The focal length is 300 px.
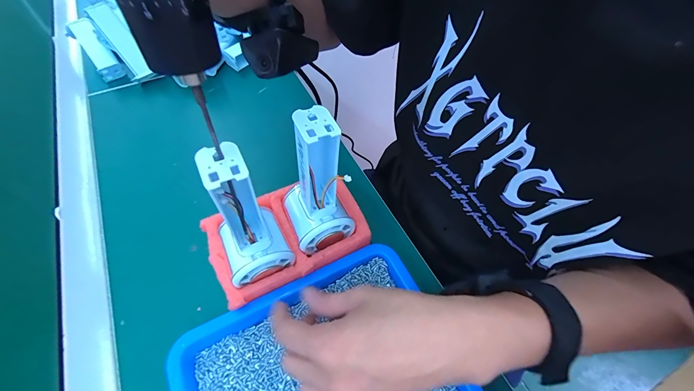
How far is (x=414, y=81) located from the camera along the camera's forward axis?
30.1cm

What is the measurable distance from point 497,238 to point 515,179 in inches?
2.78

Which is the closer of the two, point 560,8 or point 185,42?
point 185,42

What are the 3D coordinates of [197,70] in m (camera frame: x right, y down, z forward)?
(-0.066, -0.055, 0.133)

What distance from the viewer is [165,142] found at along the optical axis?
1.577ft

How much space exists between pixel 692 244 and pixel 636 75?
10.4 cm

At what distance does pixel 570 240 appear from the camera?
0.244 meters

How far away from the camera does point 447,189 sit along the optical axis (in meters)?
0.323

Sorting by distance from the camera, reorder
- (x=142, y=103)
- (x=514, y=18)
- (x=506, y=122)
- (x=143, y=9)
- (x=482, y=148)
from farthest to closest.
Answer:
(x=142, y=103)
(x=482, y=148)
(x=506, y=122)
(x=514, y=18)
(x=143, y=9)

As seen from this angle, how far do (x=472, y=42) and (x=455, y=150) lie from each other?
3.85 inches

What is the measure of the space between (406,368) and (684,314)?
203 millimetres

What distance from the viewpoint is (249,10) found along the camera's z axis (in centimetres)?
20.6

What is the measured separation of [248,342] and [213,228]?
109 millimetres

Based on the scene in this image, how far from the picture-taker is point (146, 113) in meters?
0.463

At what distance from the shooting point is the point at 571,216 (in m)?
0.233

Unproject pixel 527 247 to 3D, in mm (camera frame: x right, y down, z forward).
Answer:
(170, 50, 285)

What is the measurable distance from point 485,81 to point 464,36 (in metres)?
0.038

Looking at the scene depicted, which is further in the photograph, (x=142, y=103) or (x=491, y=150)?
(x=142, y=103)

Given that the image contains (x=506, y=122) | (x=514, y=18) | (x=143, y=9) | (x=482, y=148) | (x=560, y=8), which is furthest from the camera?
(x=482, y=148)

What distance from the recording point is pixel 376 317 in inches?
7.21

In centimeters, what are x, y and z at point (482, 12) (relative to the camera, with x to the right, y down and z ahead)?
(9.6, -12.9, 21.3)

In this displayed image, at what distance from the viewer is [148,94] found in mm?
469
